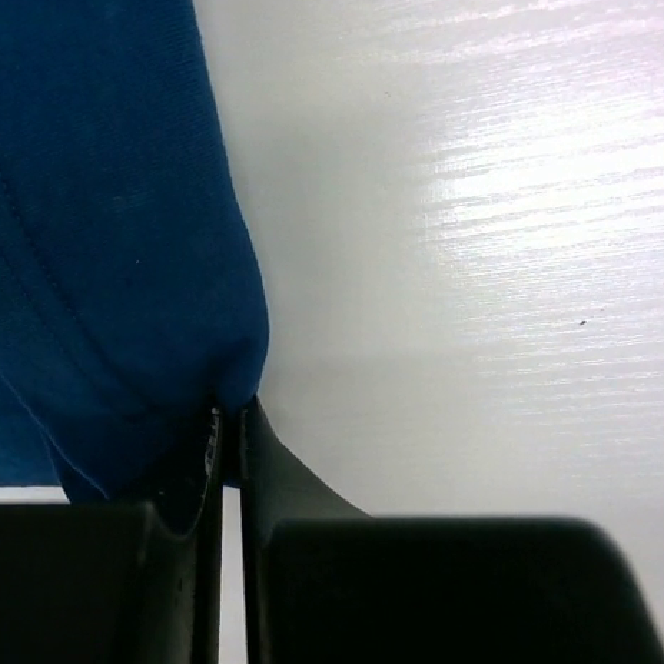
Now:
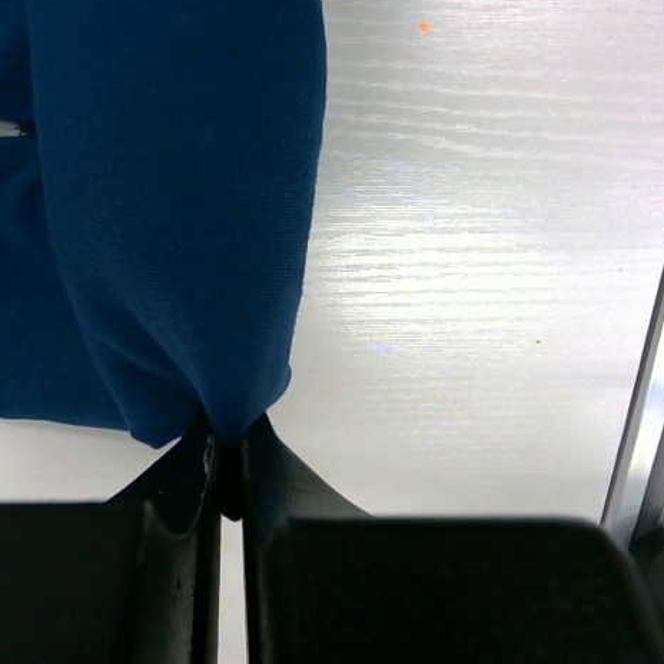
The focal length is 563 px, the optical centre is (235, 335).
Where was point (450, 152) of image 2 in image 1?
[388, 67]
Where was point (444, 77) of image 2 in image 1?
out of view
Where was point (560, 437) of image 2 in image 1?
[641, 450]
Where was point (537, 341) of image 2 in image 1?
[581, 322]
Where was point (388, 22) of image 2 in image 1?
out of view
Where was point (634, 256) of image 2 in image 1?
out of view
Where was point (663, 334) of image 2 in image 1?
out of view
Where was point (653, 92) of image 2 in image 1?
out of view
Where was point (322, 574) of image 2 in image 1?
on the gripper
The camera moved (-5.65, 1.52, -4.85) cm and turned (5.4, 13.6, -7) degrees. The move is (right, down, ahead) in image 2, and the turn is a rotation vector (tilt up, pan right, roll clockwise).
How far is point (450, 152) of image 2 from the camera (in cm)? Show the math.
Match in image 1: (388, 67)
Lens distortion: small
Without the rotation = (388, 67) rotated by (-5.4, -13.6, 7) degrees = (274, 150)
Disparity in x = 274 - 450 = -176 px
Pixels from centre = 274 - 235 = 39 px
Depth = (focal length × move right - pixels from centre × move ahead) / disparity = (563 × (-5.65) - 39 × (-4.85)) / (-176) = (-3180.95 - (-189.15)) / (-176) = -2991.8 / (-176) = 17.0 cm
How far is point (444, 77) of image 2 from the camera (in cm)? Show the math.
Match in image 1: out of view, so can't triangulate
Depth ≈ 16.2 cm
